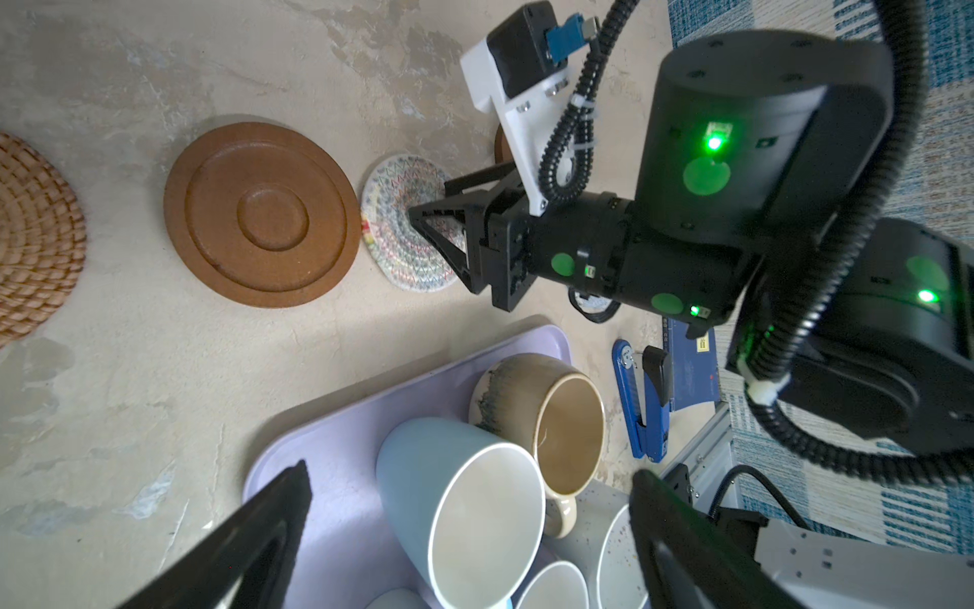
The beige mug at (535, 402) lies roughly 15 cm from the fingertips.
The wooden coaster at (262, 208) lies roughly 20 cm from the fingertips.
